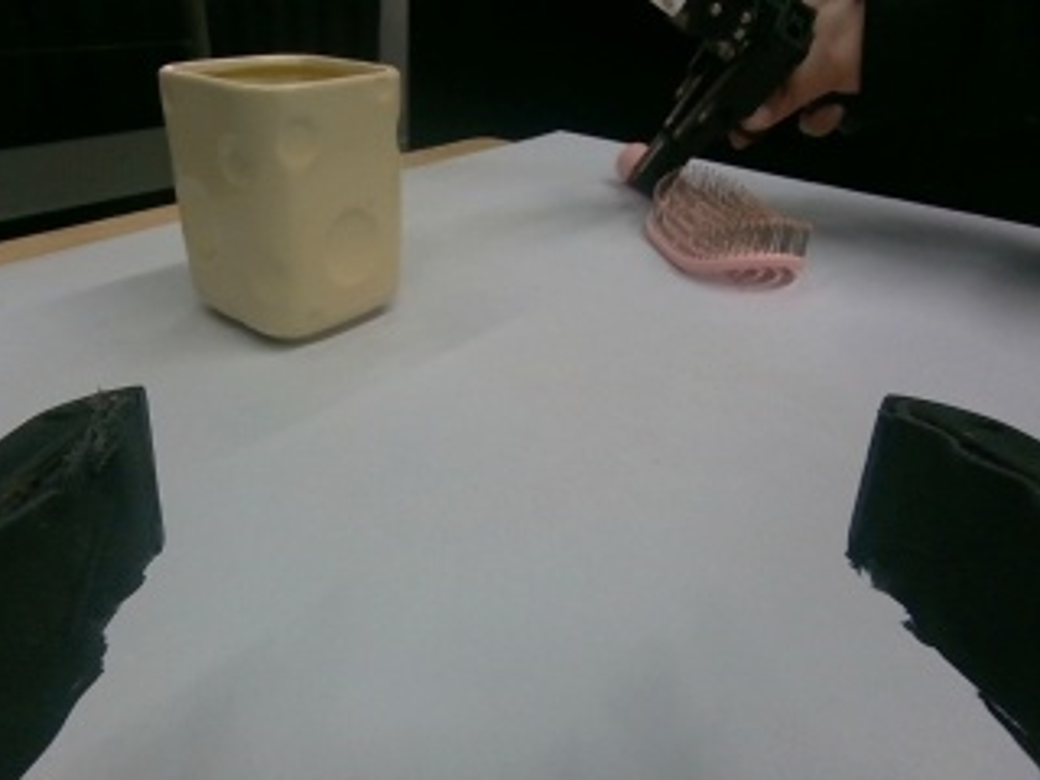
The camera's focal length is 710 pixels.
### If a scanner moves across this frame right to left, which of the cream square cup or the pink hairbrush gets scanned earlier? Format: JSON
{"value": "the pink hairbrush"}

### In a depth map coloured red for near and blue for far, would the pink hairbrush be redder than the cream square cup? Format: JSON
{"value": "no"}

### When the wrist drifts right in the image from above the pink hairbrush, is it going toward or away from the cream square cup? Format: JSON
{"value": "away from"}

